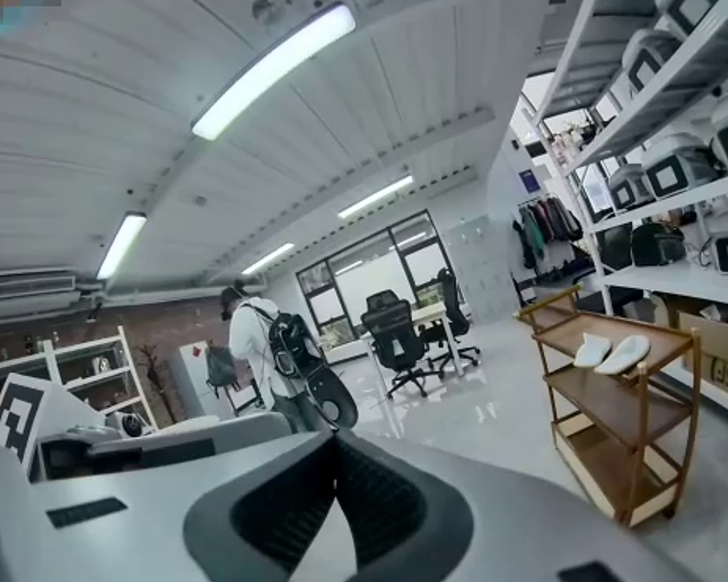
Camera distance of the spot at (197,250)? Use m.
3.190 m
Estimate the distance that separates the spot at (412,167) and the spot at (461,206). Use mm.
1339 mm
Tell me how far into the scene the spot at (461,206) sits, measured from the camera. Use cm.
440.3 cm
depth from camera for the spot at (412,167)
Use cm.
368.9 cm
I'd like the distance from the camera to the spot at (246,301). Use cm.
139.2 cm
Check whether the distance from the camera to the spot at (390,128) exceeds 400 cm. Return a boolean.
False
